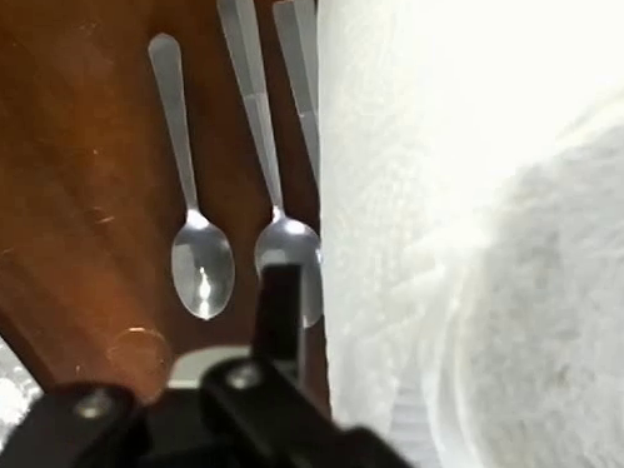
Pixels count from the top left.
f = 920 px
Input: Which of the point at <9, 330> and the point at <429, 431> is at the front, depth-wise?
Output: the point at <429, 431>
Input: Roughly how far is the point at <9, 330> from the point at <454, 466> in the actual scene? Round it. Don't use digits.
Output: fourteen inches
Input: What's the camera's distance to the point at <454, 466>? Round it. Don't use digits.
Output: six inches
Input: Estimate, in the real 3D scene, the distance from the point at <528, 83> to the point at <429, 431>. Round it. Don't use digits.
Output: two inches
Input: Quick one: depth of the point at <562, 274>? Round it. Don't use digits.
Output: five inches
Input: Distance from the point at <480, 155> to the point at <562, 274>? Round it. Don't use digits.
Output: one inch
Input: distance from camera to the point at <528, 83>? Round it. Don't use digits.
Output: six inches
